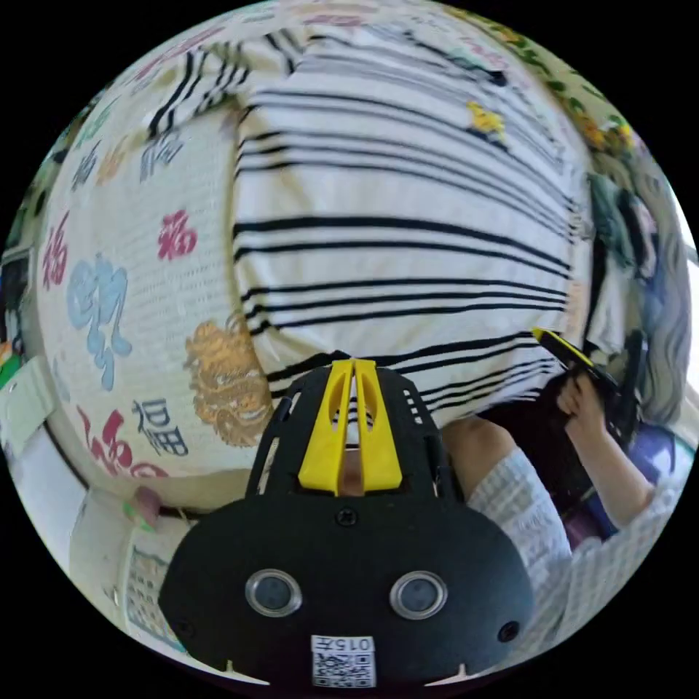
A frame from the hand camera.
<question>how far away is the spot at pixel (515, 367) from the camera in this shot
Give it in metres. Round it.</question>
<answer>I'd estimate 0.30 metres.</answer>
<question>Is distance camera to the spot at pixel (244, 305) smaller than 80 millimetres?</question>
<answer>Nope</answer>
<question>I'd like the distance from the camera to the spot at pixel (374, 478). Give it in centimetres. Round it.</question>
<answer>I'd estimate 6 centimetres.</answer>
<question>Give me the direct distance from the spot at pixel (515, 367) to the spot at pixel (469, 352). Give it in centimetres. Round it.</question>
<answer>About 15 centimetres apart.</answer>
